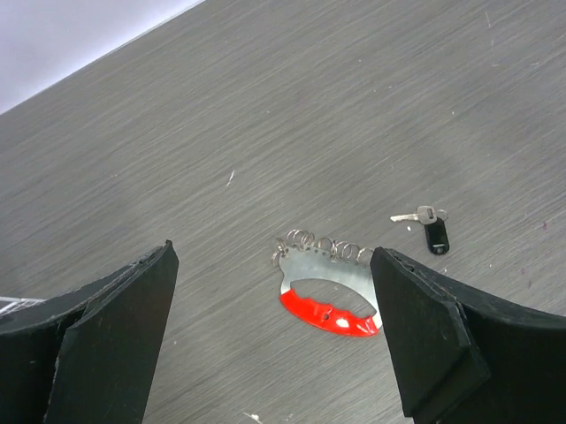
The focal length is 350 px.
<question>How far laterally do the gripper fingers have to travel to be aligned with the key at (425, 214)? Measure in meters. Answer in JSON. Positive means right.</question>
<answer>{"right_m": 0.176}</answer>
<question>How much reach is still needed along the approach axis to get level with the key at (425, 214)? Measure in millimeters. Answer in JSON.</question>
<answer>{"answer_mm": 183}</answer>
